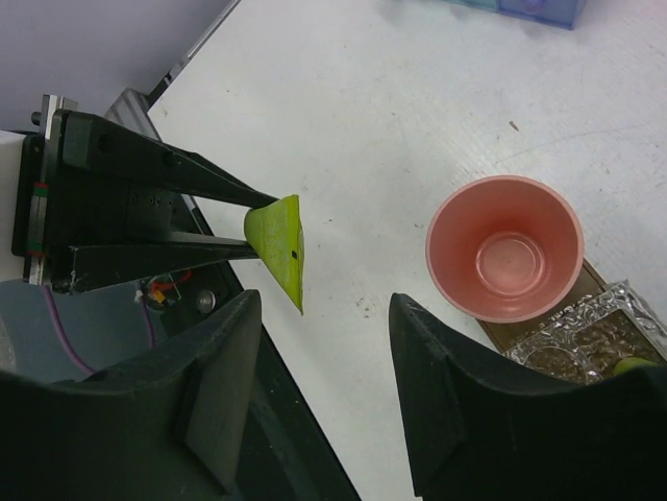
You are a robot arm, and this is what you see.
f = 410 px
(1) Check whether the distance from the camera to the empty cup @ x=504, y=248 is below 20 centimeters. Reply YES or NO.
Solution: NO
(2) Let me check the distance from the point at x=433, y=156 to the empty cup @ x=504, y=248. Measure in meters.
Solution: 0.123 meters
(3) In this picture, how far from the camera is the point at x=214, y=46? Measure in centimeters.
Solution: 57.7 centimeters
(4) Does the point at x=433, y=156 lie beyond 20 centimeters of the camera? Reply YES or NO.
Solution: YES
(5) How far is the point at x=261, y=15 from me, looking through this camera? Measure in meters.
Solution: 0.543 meters
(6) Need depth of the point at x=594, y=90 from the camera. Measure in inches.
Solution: 14.2 inches
